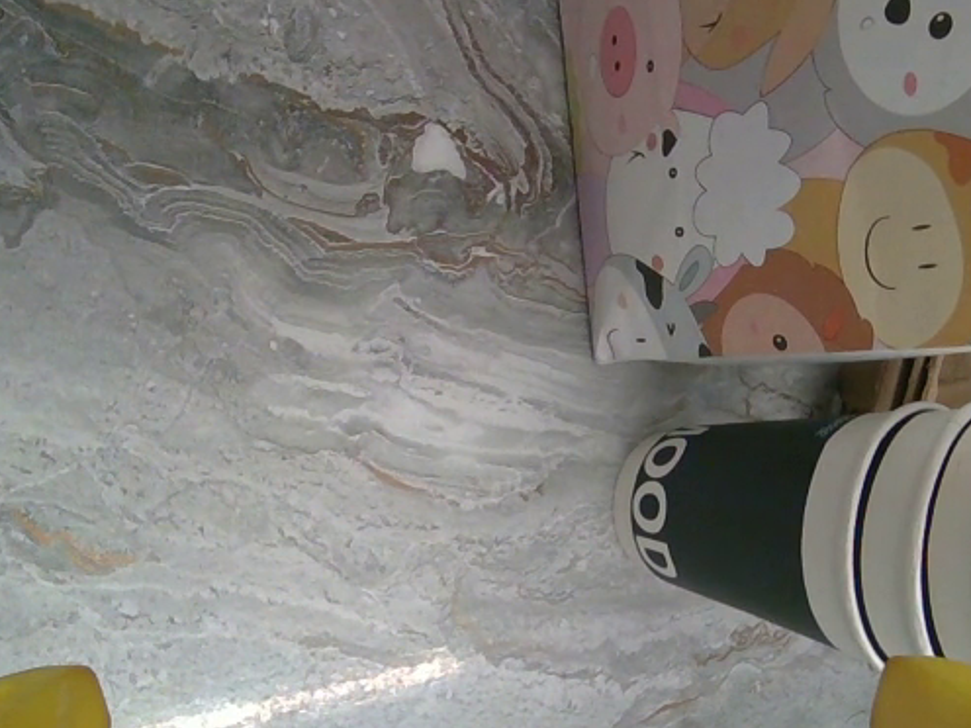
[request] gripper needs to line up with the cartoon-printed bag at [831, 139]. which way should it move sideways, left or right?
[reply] right
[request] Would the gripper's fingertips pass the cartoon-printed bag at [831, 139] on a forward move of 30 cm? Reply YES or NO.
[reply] YES
